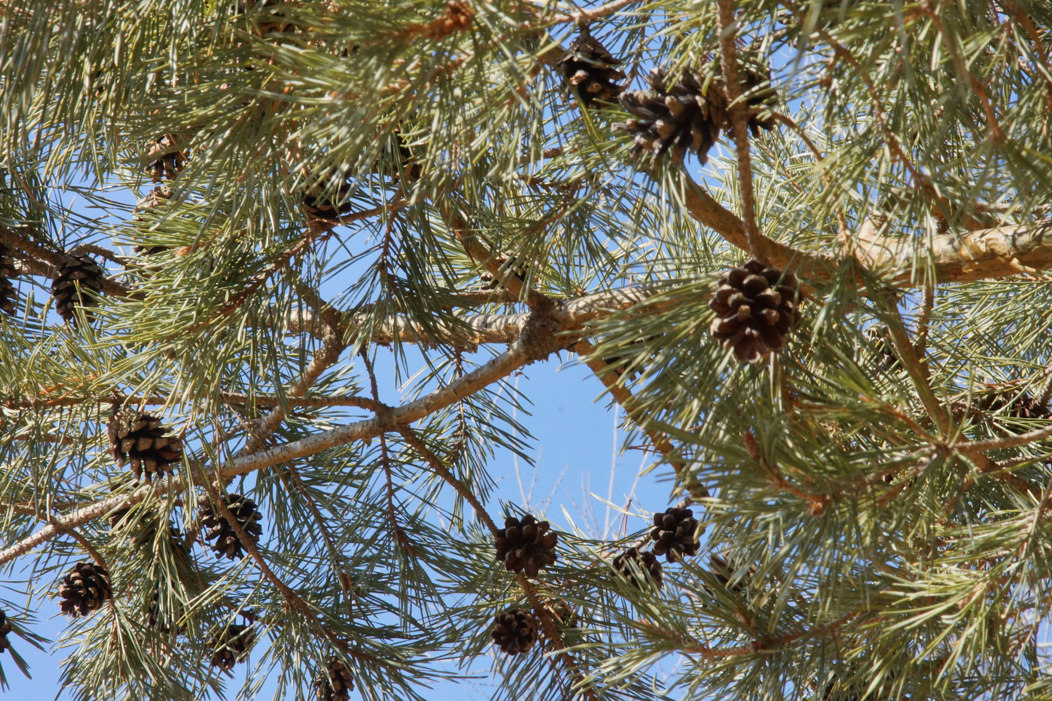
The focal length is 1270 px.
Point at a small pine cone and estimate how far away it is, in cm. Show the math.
Pixel: (674, 117)
Opposite edges: (615, 125), (727, 118)
Size in pixels = √((727 − 615)² + (125 − 118)²) = 112 px
Actual size ≈ 5.0 cm
Depth = focal length × actual size / size in pixels = 1270 × 5.0 / 112 = 56.7 cm
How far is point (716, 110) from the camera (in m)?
0.561
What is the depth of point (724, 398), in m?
0.574
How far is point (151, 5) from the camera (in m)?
0.639
